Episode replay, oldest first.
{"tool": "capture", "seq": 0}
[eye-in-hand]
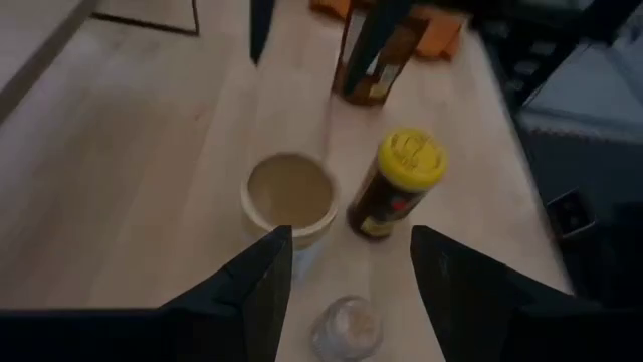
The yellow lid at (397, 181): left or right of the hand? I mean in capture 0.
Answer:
The yellow lid at (397, 181) is positioned to the gripper's right.
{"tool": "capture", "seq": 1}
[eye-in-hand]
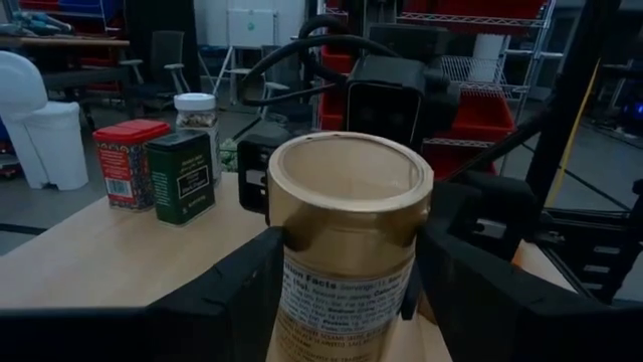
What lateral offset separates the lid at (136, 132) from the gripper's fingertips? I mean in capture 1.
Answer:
The lateral shift required before the jaws line up with the lid at (136, 132) is 0.196 m to the left.
